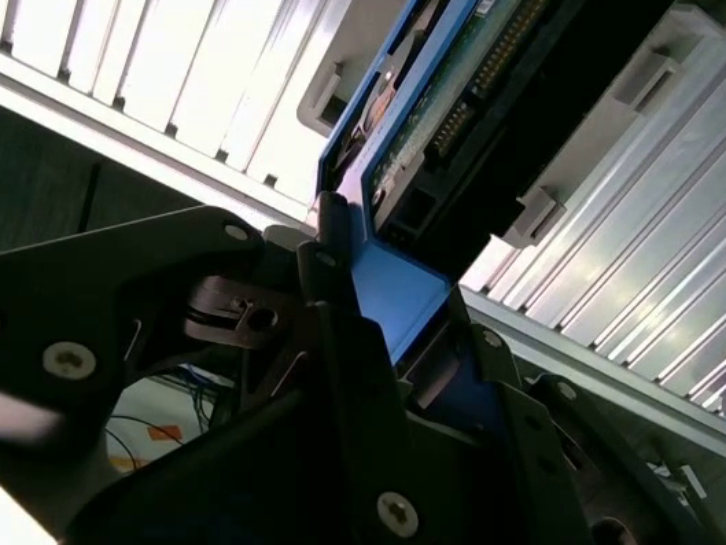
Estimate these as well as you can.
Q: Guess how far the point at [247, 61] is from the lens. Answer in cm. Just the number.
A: 37.2
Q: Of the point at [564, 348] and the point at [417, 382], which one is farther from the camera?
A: point at [564, 348]
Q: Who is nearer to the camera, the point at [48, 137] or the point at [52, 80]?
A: point at [52, 80]
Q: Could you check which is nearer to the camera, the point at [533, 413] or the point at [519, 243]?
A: point at [533, 413]
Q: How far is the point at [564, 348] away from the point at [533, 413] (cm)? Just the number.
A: 42.4
